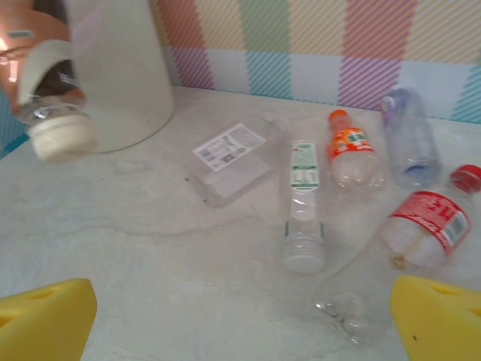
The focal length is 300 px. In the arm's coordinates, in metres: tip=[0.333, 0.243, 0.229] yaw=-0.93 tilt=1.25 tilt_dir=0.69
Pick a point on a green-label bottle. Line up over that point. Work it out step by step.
Green-label bottle: pixel (304, 203)
Going straight down, the gripper lands: below the image
Error right in the image ≈ 0.047 m
Error up in the image ≈ 0.170 m
Image right, in the arm's axes = (cos(yaw), sin(yaw)) = (cos(-0.93), sin(-0.93)) = (0.598, -0.802)
Image up, in the arm's axes = (-sin(yaw), cos(yaw)) = (0.802, 0.598)
Move = error right · image right + error up · image up = 0.047 · (0.598, -0.802) + 0.170 · (0.802, 0.598) = (0.164, 0.064) m
Target = tip + move = (0.333, 0.243) + (0.164, 0.064) = (0.497, 0.307) m
Length of the move = √(0.164² + 0.064²) = 0.176 m
Lined up to begin with (within 0.02 m)? 0.176 ≥ 0.02, so no
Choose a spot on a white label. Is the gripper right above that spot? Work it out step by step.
White label: pixel (229, 162)
Going straight down, the gripper lands: below the image
Error right in the image ≈ -0.037 m
Error up in the image ≈ 0.247 m
Image right, in the arm's axes = (cos(yaw), sin(yaw)) = (cos(-0.93), sin(-0.93)) = (0.598, -0.802)
Image up, in the arm's axes = (-sin(yaw), cos(yaw)) = (0.802, 0.598)
Move = error right · image right + error up · image up = -0.037 · (0.598, -0.802) + 0.247 · (0.802, 0.598) = (0.176, 0.177) m
Target = tip + move = (0.333, 0.243) + (0.176, 0.177) = (0.509, 0.420) m
Length of the move = √(0.176² + 0.177²) = 0.250 m
Lined up (within 0.02 m)? 0.250 ≥ 0.02, so no
